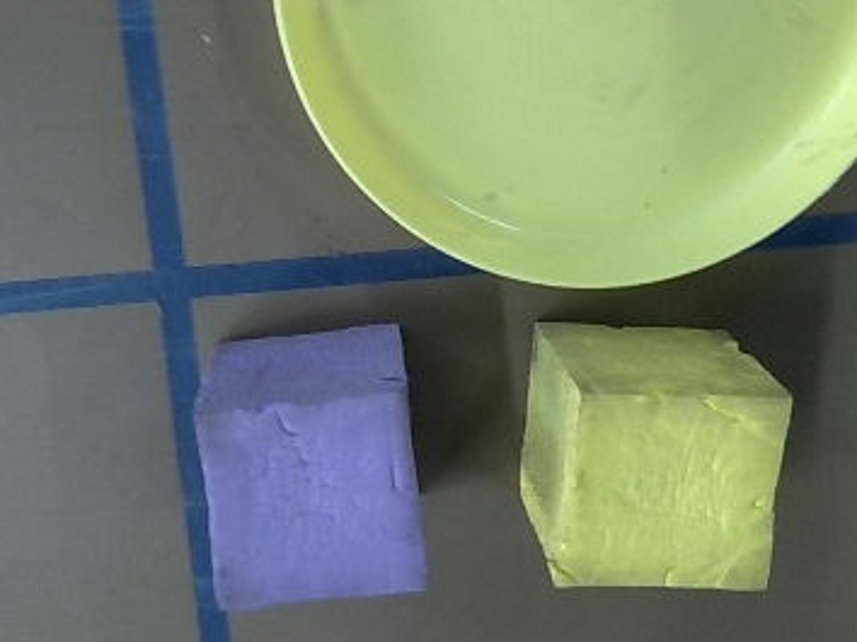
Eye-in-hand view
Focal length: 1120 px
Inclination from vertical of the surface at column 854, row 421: 90°
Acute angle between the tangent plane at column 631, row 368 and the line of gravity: 0°
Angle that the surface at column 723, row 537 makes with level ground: 3°
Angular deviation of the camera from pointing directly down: 19°
